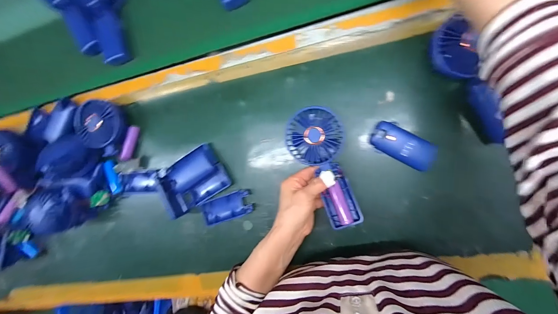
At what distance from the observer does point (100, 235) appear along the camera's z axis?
505 millimetres

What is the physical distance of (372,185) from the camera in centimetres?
38.8

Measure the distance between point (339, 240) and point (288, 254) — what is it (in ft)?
0.308

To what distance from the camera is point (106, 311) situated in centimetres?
118.1

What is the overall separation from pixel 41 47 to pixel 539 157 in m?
1.027

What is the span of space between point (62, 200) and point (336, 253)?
0.505 metres

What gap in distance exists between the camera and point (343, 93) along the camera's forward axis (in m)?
0.384

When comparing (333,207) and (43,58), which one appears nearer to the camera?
(333,207)

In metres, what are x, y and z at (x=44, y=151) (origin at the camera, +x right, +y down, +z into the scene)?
(-0.440, -0.010, 0.444)

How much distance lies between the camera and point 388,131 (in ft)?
1.168

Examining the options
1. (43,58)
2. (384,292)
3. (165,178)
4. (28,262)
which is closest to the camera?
(384,292)

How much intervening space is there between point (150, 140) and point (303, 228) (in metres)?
0.341

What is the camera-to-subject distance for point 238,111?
0.413 metres

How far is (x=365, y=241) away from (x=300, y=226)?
129 millimetres

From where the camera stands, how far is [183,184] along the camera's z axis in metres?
0.420

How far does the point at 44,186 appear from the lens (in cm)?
43.3

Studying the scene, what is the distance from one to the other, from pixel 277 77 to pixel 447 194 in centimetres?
32.2

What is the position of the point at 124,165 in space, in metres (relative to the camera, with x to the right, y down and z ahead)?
(-0.294, 0.016, 0.449)

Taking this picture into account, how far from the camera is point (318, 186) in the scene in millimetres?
335

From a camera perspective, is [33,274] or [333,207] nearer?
[333,207]

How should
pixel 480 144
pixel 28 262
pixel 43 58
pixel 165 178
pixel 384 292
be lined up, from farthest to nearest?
pixel 43 58
pixel 28 262
pixel 165 178
pixel 480 144
pixel 384 292

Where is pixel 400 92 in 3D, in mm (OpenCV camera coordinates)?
(188, -100, 366)

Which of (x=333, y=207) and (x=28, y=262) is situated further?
(x=28, y=262)
